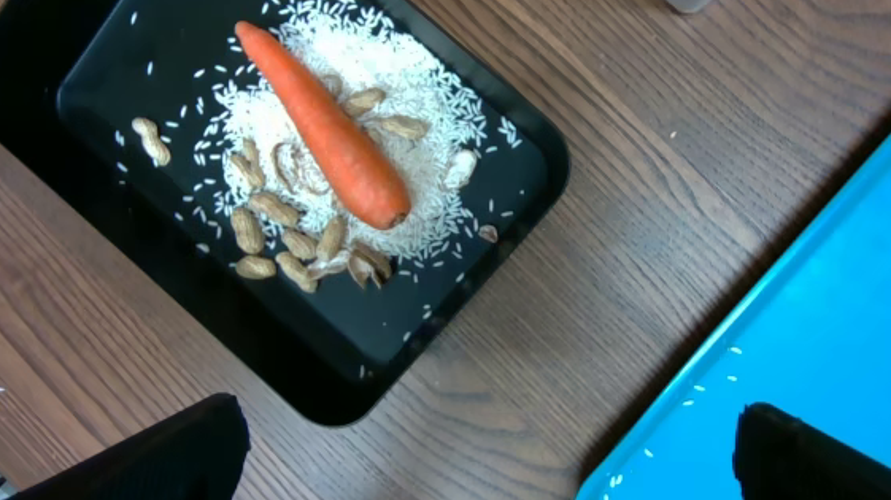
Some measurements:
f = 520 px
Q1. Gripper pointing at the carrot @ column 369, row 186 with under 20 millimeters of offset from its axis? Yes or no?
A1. no

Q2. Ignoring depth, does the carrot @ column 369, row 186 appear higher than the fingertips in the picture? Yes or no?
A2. yes

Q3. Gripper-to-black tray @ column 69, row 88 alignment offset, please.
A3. left 239 millimeters; up 23 millimeters

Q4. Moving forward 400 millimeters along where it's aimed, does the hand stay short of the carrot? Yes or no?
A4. no

